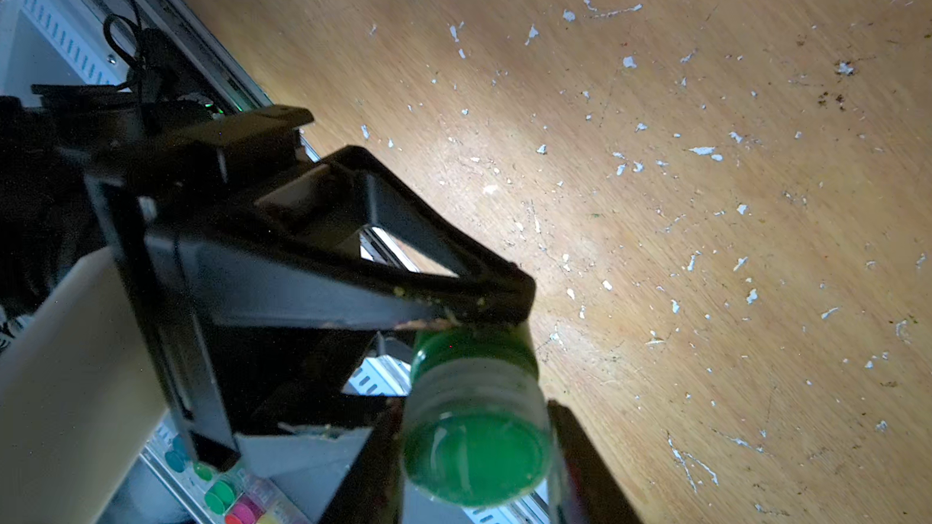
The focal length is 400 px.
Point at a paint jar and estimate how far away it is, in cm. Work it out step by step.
Location: (476, 416)
Edges: (403, 421), (547, 411)
Size in pixels = √((547 - 403)² + (421 - 411)²) = 144 px
Real size ≈ 2.9 cm
Distance from the camera = focal length × real size / size in pixels = 400 × 2.9 / 144 = 8.1 cm
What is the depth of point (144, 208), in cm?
9.6
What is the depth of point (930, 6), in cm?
20.9
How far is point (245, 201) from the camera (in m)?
0.100
